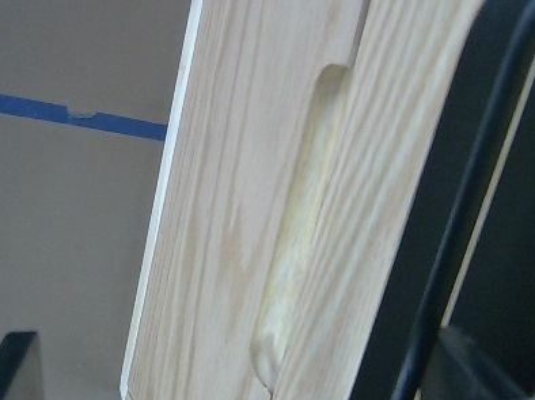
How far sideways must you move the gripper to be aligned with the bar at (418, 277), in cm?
right by 3.6 cm

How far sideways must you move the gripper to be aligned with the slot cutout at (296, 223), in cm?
right by 2.8 cm

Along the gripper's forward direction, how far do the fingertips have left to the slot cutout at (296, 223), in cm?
~8.2 cm

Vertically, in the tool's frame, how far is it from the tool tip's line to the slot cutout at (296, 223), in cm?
up by 1.1 cm

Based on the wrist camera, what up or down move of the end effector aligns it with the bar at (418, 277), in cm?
up by 2.8 cm

